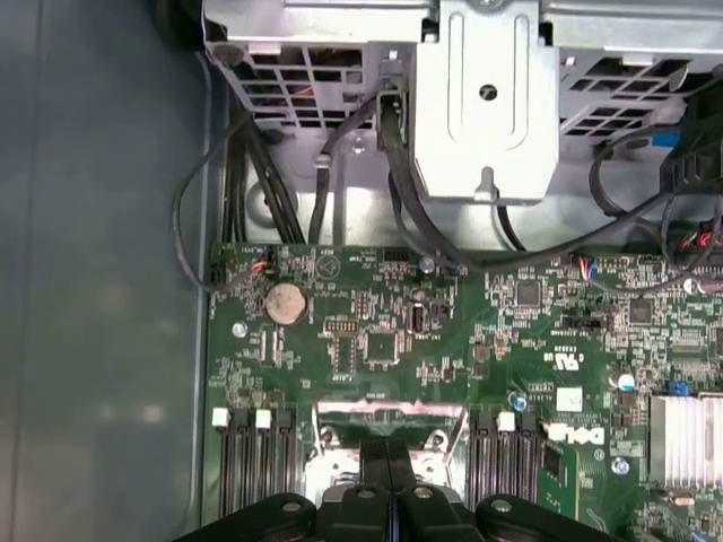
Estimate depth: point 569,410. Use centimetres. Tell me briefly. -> Close to 22.6 cm.
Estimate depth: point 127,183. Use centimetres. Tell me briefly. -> Close to 15.3 cm.
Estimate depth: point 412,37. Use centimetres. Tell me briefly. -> Close to 15.1 cm.
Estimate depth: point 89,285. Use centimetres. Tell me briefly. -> Close to 13.4 cm.
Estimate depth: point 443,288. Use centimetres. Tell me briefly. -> Close to 22.8 cm.
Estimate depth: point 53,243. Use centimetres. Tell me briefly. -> Close to 11.8 cm.
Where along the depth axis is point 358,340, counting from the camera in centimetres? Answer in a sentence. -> It's roughly 22.8 cm from the lens.
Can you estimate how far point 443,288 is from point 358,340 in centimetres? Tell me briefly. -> Approximately 5.0 cm.
